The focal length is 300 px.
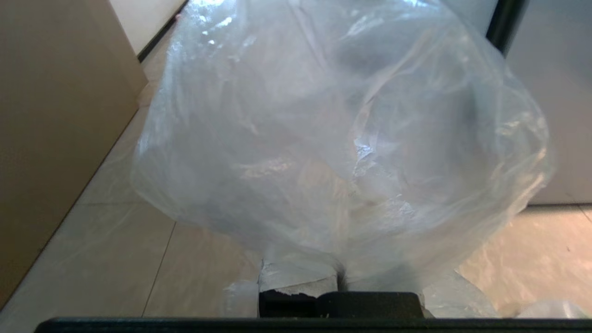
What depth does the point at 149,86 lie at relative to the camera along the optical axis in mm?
1560

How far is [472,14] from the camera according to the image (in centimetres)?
51.3

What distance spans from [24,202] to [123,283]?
0.38m

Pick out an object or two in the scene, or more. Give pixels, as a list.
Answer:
- trash bag (333, 138)

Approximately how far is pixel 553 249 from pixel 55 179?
1443mm

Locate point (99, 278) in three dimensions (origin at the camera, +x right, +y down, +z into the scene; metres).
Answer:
(-0.543, 0.301, 0.811)

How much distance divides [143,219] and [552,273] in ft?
3.70

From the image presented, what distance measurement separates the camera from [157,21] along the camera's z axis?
2034mm

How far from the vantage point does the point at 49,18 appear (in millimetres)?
963

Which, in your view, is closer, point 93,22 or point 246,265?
point 246,265

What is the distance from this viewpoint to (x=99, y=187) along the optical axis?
107.0 cm

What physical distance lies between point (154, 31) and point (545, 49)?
2129 mm

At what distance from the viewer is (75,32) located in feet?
3.49

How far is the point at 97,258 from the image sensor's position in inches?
33.75

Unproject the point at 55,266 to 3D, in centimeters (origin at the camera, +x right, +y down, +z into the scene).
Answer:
(-69.7, 28.2, 85.2)

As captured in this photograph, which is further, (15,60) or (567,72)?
(15,60)

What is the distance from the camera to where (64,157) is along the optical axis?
988 mm

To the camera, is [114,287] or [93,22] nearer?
[114,287]
